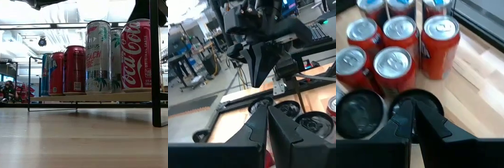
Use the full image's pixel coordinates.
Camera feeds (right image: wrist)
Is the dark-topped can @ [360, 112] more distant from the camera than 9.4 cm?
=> yes
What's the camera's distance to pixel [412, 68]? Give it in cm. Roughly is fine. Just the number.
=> 22
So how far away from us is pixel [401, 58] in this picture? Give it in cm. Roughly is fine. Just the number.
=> 22
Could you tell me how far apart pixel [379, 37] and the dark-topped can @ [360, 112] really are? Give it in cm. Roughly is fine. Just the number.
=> 15
